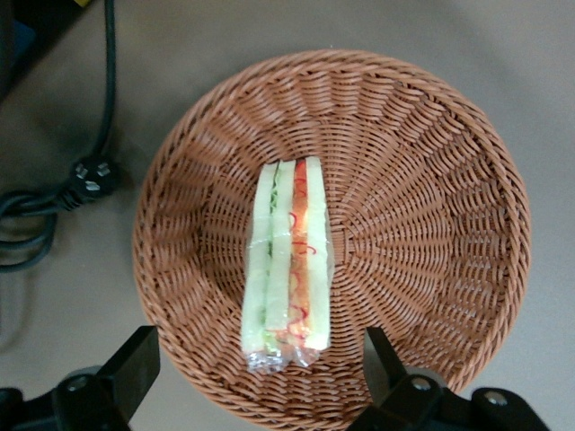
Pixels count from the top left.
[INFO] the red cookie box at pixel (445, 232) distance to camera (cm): no red cookie box visible
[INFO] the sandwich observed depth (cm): 22
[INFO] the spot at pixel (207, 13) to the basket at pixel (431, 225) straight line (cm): 26
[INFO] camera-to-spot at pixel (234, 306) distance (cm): 30
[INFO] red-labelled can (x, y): not found
